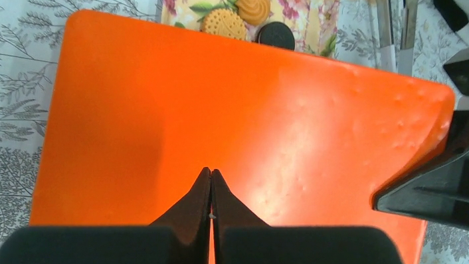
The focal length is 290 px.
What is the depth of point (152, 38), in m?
0.192
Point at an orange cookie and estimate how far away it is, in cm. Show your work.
Location: (222, 24)
Opposite edges: (204, 18), (245, 26)
Span in the image = √((245 − 204)² + (26 − 18)²) = 42 px
Physical span ≈ 4.6 cm
Distance from the camera = focal length × physical span / span in the image = 290 × 4.6 / 42 = 31.8 cm
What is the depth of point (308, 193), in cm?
22.9
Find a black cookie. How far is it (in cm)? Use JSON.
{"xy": [274, 32], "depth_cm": 31.7}
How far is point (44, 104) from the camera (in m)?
0.249
